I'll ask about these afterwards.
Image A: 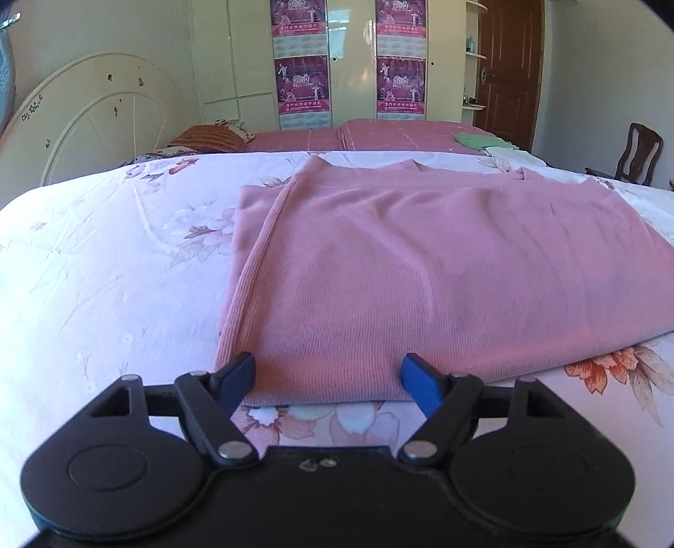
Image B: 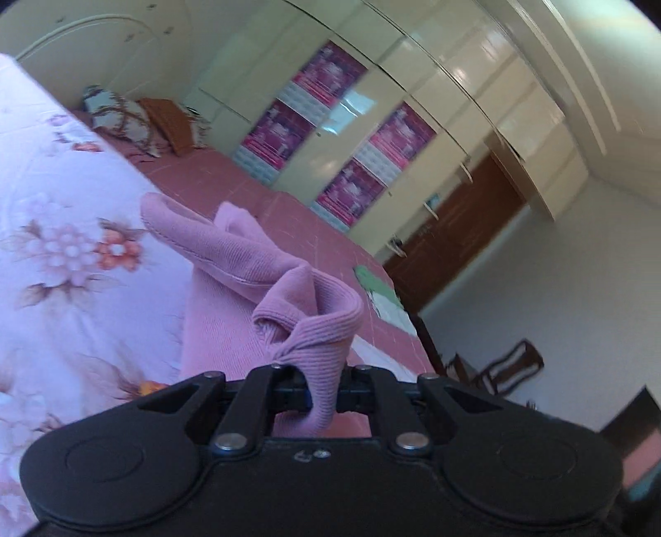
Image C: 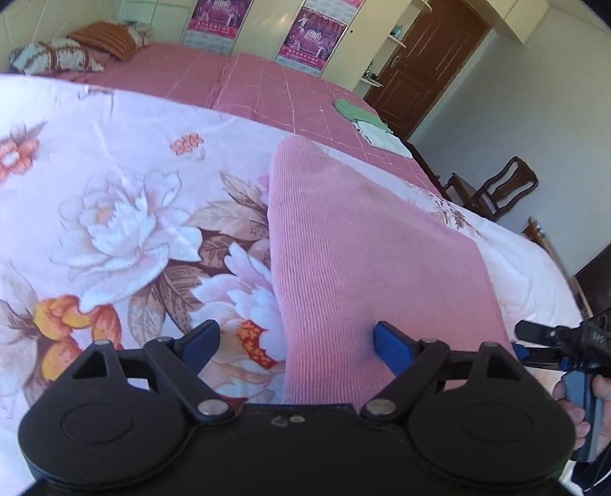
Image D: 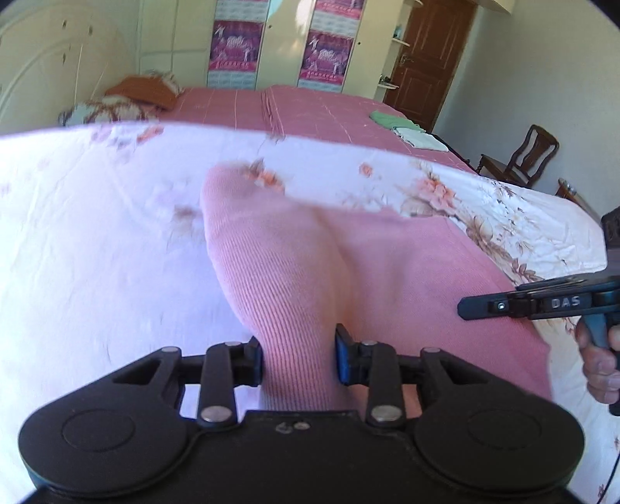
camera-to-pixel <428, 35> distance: 218cm
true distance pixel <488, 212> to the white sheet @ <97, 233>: 55cm
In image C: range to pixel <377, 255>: 18cm
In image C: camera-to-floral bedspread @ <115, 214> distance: 16cm
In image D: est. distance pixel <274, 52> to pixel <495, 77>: 239cm
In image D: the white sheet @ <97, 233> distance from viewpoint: 22cm
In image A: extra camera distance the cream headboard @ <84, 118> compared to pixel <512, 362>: 60cm
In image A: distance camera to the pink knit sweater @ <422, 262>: 22cm
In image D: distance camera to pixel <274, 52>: 188cm
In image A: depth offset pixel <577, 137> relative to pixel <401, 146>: 81cm
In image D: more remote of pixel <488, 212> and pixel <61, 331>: pixel <488, 212>
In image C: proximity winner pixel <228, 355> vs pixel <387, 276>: pixel <228, 355>
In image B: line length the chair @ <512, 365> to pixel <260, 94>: 308cm
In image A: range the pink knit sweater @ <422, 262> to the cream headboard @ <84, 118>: 124cm
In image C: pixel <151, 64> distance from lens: 99cm
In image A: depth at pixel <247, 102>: 205cm
